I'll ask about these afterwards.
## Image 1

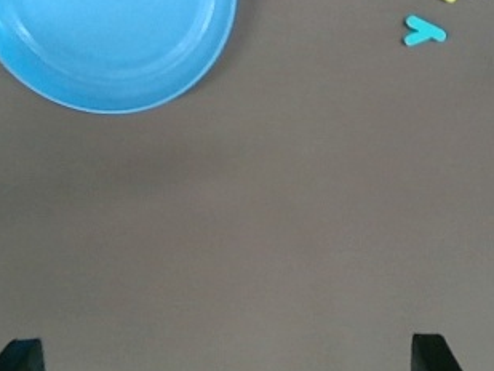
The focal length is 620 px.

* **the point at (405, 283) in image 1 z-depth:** 58.7cm
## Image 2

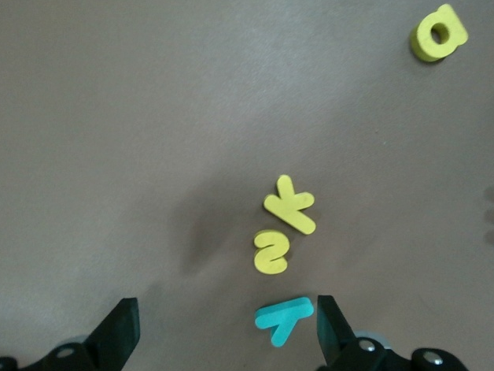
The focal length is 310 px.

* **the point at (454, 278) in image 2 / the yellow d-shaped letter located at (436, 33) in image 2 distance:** 14.7cm
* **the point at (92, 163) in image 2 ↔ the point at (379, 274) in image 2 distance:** 18.2cm
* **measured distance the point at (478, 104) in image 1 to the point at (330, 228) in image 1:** 16.8cm
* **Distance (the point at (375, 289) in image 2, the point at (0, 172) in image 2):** 23.0cm
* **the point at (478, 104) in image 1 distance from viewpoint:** 51.0cm
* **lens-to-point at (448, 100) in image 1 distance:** 50.8cm
